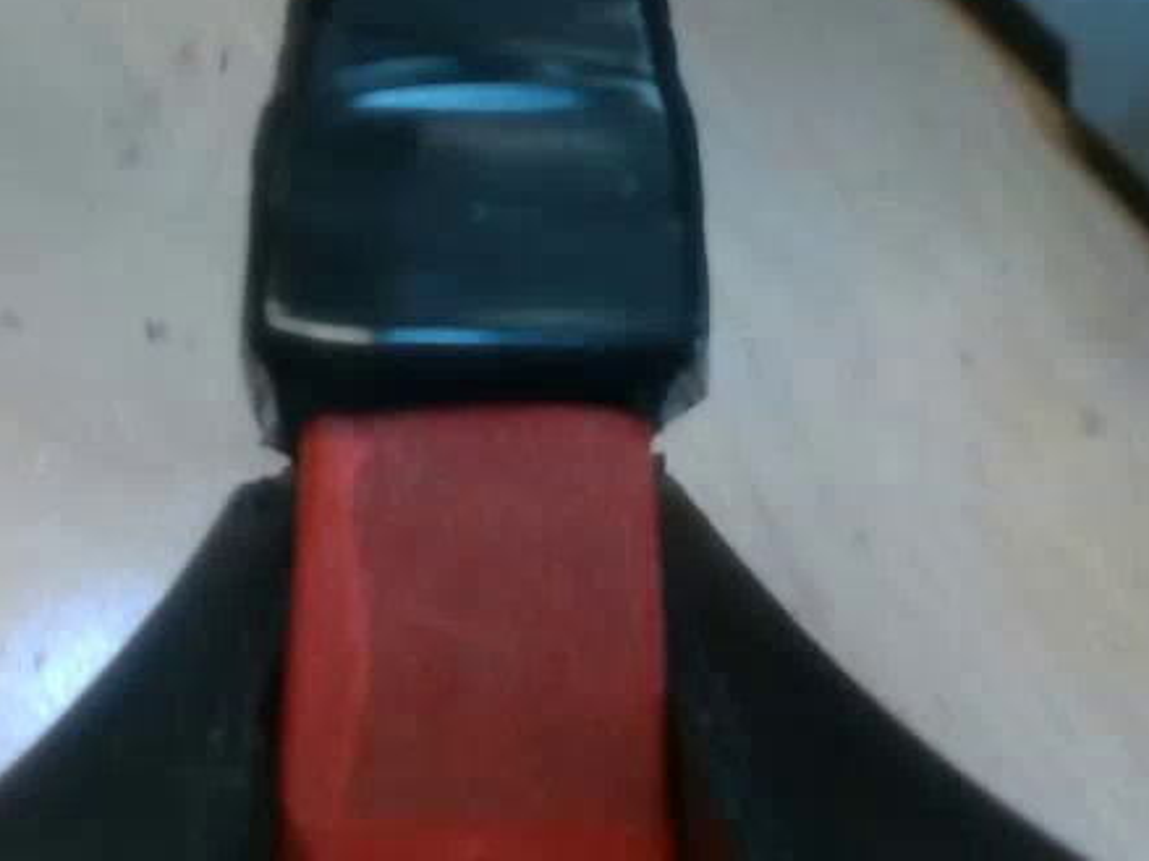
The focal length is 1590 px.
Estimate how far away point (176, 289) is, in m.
0.294
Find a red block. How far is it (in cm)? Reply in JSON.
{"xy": [477, 650], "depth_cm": 8.5}
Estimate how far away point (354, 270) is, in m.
0.090
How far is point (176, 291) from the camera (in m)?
0.294
